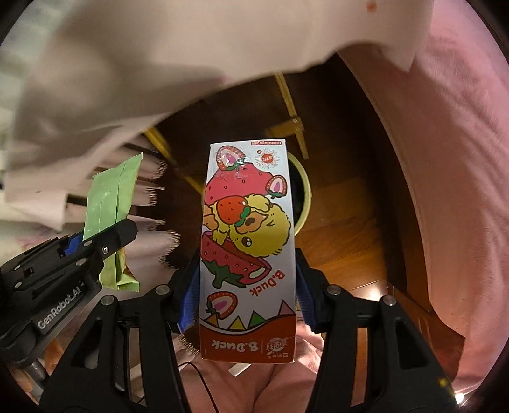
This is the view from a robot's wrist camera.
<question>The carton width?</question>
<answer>2.0 inches</answer>
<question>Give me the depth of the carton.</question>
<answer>4.1 inches</answer>
